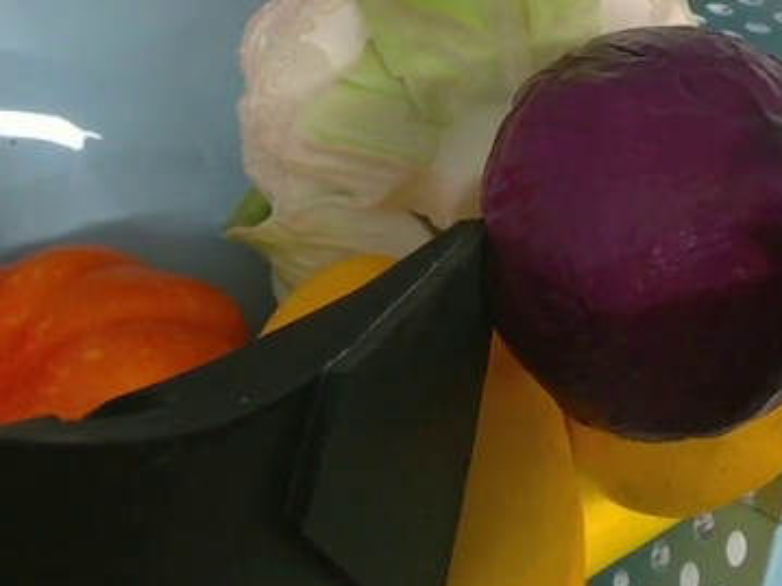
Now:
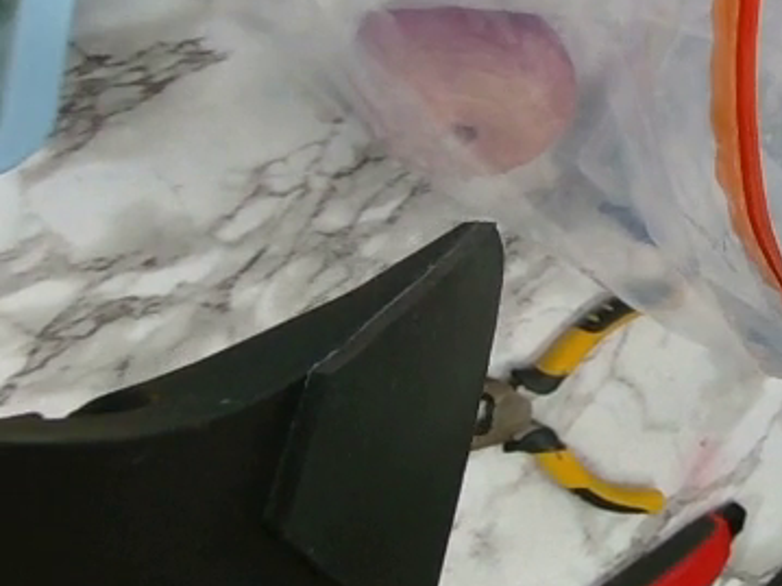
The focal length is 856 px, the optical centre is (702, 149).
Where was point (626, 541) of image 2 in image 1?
out of view
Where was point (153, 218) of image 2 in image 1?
out of view
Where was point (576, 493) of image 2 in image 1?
out of view
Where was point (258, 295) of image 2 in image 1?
out of view
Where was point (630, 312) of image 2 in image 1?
out of view
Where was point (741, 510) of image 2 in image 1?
out of view
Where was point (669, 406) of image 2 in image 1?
out of view
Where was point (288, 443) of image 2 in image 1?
on the gripper
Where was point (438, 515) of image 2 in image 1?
on the gripper
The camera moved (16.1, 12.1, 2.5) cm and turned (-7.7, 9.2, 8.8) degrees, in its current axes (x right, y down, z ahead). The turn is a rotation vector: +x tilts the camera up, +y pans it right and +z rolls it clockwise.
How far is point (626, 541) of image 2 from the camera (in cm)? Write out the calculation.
Same point in image 1: out of view, so can't triangulate
Estimated depth ≈ 43.1 cm
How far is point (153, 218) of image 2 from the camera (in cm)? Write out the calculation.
Same point in image 1: out of view, so can't triangulate
Estimated depth ≈ 29.7 cm
